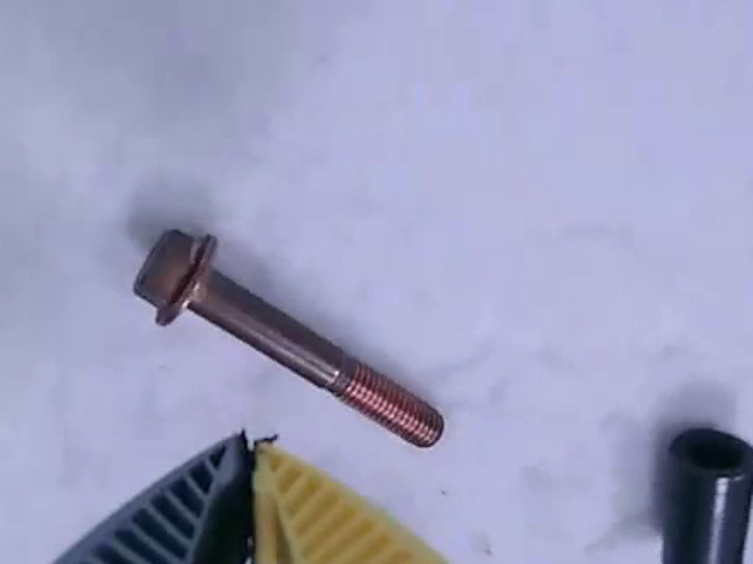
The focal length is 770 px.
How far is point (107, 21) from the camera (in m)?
0.146
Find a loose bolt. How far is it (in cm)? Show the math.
Pixel: (279, 337)
Edge pixels: (145, 261), (396, 380)
Size in pixels = √((396 - 145)² + (380 - 261)²) = 278 px
Physical size ≈ 6.2 cm
Distance = focal length · physical size / size in pixels = 770 · 6.2 / 278 = 17.2 cm
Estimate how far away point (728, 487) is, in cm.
17.2
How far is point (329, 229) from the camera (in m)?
0.163
